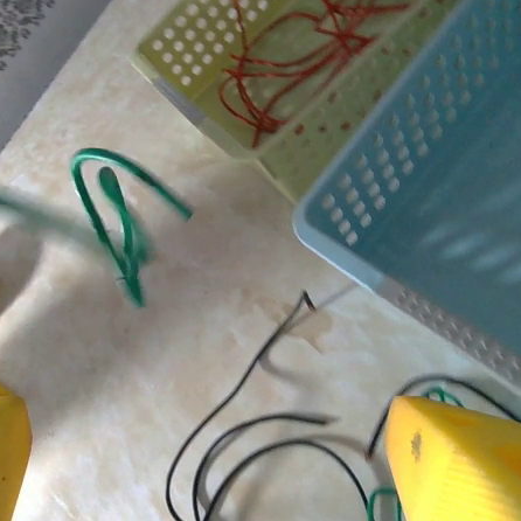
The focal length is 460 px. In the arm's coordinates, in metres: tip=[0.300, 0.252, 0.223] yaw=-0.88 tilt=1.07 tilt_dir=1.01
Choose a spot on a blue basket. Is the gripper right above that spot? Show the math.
Blue basket: pixel (445, 206)
Where the gripper would land: (396, 480)
Gap right in the image: about 0.064 m
Gap up in the image: about 0.156 m
Image right, in the arm's axes = (cos(yaw), sin(yaw)) = (cos(-0.88), sin(-0.88)) = (0.637, -0.771)
Image up, in the arm's axes = (-sin(yaw), cos(yaw)) = (0.771, 0.637)
Move = gap right * image right + gap up * image up = 0.064 * (0.637, -0.771) + 0.156 * (0.771, 0.637) = (0.161, 0.050) m
Target = tip + move = (0.300, 0.252) + (0.161, 0.050) = (0.461, 0.302) m
Distance to move = sqrt(0.161^2 + 0.050^2) = 0.169 m
Lined up (within 0.02 m)? 0.169 >= 0.02, so no
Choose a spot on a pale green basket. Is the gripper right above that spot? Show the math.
Pale green basket: pixel (183, 55)
Where the gripper would land: (396, 480)
Gap right in the image: about -0.110 m
Gap up in the image: about 0.365 m
Image right, in the arm's axes = (cos(yaw), sin(yaw)) = (cos(-0.88), sin(-0.88)) = (0.637, -0.771)
Image up, in the arm's axes = (-sin(yaw), cos(yaw)) = (0.771, 0.637)
Move = gap right * image right + gap up * image up = -0.110 * (0.637, -0.771) + 0.365 * (0.771, 0.637) = (0.211, 0.317) m
Target = tip + move = (0.300, 0.252) + (0.211, 0.317) = (0.511, 0.569) m
Distance to move = sqrt(0.211^2 + 0.317^2) = 0.381 m
Lined up (within 0.02 m)? 0.381 >= 0.02, so no
